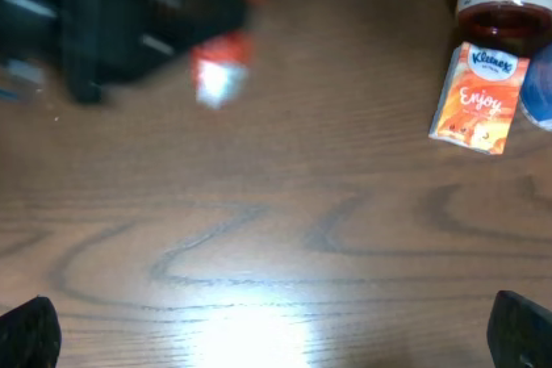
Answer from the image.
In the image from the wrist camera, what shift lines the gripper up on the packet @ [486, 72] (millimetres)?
Right 160 mm, up 12 mm
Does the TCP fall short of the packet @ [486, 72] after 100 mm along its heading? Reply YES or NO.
YES
